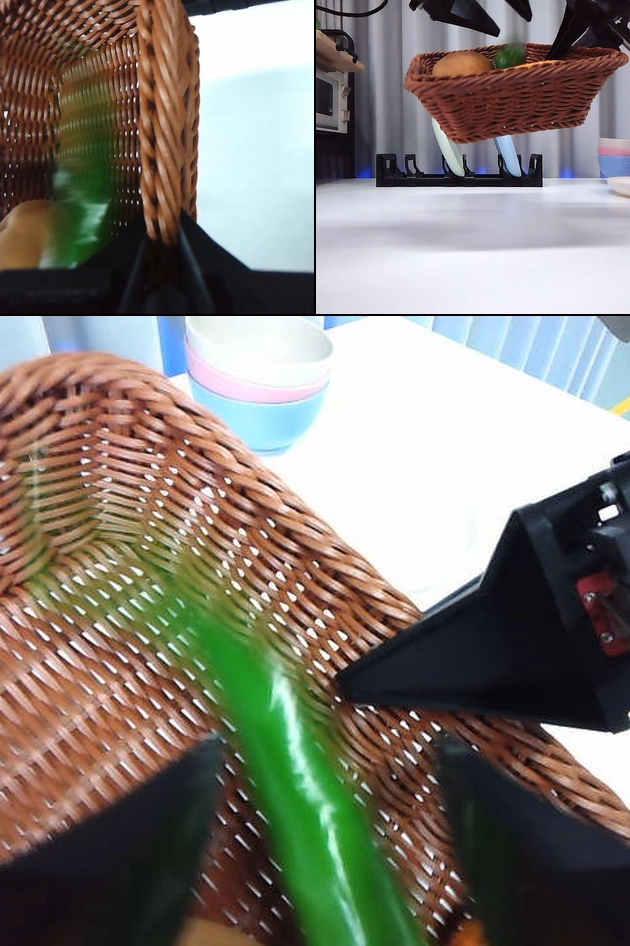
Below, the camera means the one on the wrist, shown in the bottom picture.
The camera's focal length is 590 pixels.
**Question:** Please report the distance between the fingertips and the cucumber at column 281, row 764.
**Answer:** 0.106 m

